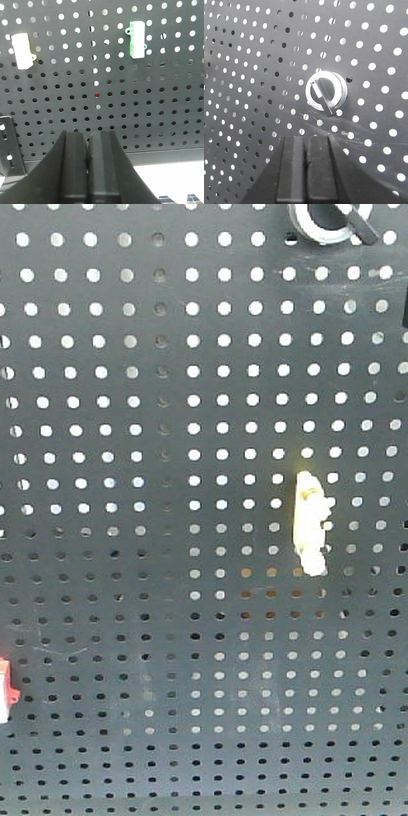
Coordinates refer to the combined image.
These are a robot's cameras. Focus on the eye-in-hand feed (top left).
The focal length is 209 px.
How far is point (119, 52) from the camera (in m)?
0.245
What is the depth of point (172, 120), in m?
0.276
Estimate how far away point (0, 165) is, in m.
0.298
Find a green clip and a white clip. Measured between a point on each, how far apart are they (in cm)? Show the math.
Green clip: at (136, 39), depth ~ 22.5 cm
White clip: at (23, 50), depth ~ 23.2 cm
Difference across the image ~ 12.4 cm
Depth difference = 23.2 - 22.5 = 0.7 cm
Distance = sqrt(difference across the image**2 + depth difference**2) = sqrt(12.4**2 + 0.7**2) = 12.4 cm
